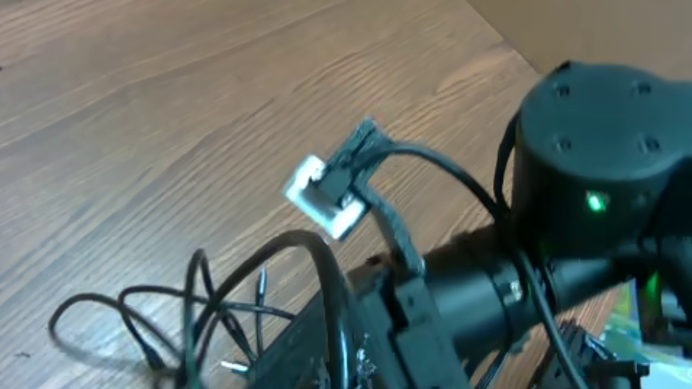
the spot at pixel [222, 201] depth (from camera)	52.8 cm
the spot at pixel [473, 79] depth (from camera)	81.2 cm
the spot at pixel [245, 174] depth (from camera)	55.5 cm
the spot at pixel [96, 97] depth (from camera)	52.7 cm
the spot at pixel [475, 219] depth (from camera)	66.3 cm
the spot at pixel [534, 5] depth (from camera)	84.7 cm
